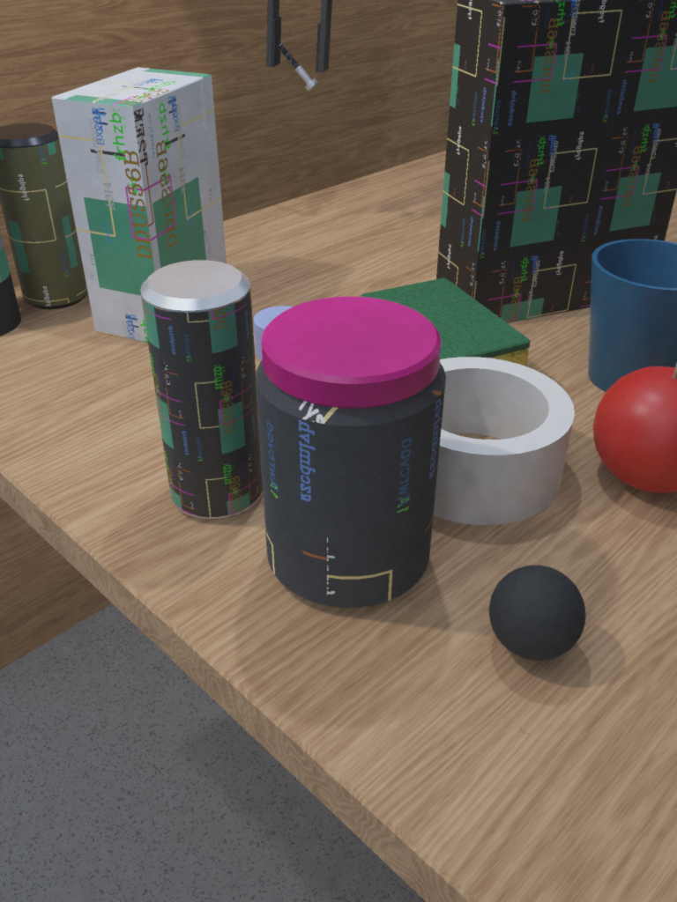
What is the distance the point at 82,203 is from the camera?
0.580m

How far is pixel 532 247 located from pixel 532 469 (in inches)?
9.76

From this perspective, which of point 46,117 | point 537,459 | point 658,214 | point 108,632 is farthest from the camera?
point 108,632

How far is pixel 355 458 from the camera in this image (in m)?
0.349

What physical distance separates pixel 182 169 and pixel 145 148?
0.048m

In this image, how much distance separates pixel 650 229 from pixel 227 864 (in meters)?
0.845

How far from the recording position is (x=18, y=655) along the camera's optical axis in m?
1.249

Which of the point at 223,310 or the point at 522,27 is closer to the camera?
the point at 223,310

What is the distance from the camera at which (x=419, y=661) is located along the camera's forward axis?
382 millimetres

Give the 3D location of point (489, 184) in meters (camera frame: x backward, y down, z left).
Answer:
(-0.582, -0.187, -0.106)

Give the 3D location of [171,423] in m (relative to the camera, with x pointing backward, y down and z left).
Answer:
(-0.427, -0.014, 0.086)

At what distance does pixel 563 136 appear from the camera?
582 millimetres

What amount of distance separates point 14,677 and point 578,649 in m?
1.050

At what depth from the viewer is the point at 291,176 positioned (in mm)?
1234

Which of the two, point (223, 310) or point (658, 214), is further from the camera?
point (658, 214)

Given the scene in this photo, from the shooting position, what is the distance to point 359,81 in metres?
1.250

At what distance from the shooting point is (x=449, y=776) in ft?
1.098
